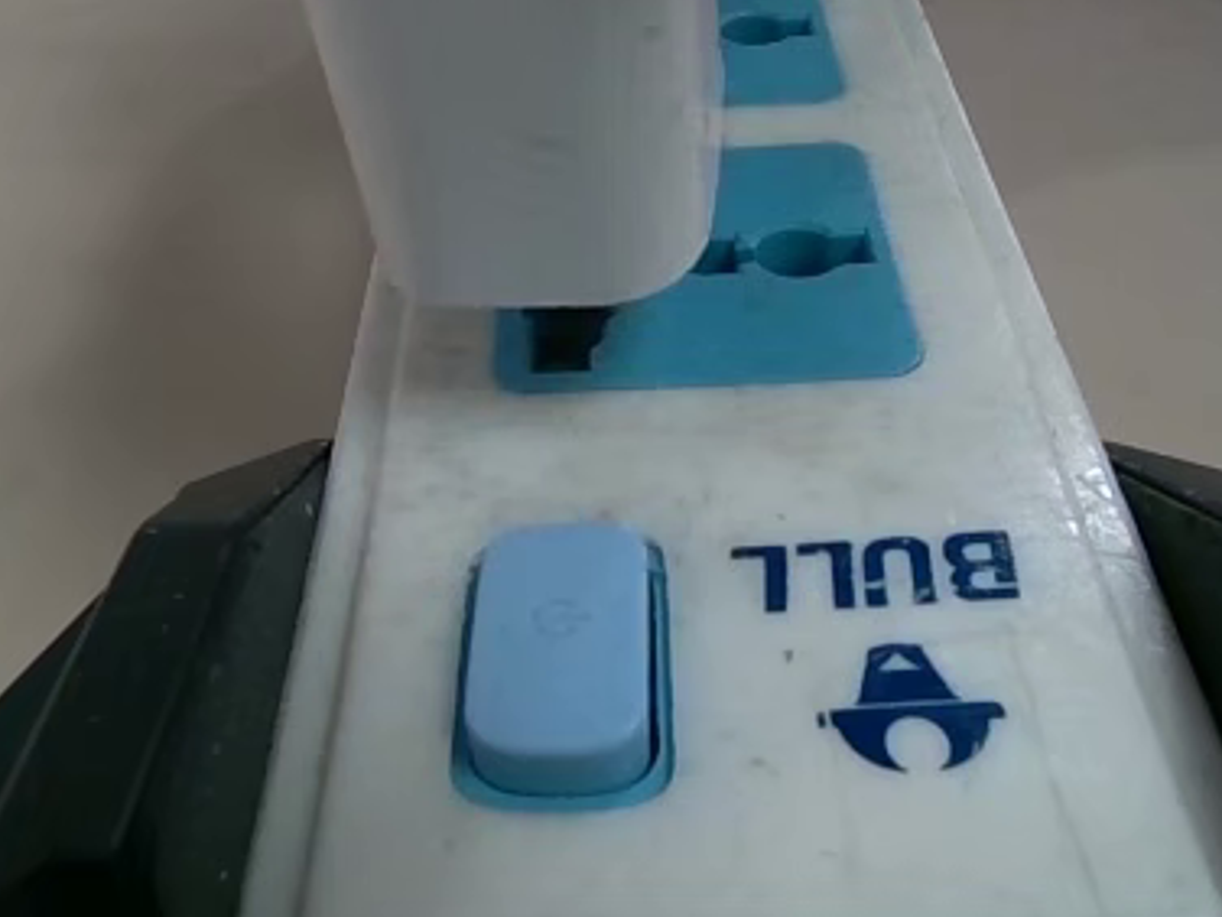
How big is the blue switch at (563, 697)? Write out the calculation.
True span ~ 1.7 cm
Edge pixels: (563, 525), (563, 808)
Span in pixels = 808 - 525 = 283 px
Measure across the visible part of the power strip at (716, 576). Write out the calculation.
True span ~ 5.8 cm
Edge pixels: (278, 751), (1090, 427)
Span in pixels = sqrt((1090 - 278)**2 + (751 - 427)**2) = 874 px
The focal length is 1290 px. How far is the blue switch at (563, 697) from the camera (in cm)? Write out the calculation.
Depth = focal length * true span / span in pixels = 1290 * 1.7 / 283 = 7.7 cm
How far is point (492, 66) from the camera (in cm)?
7.0
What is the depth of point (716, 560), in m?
0.082
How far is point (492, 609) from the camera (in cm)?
7.6
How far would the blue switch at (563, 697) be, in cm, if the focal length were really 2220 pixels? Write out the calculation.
Depth = focal length * true span / span in pixels = 2220 * 1.7 / 283 = 13.3 cm
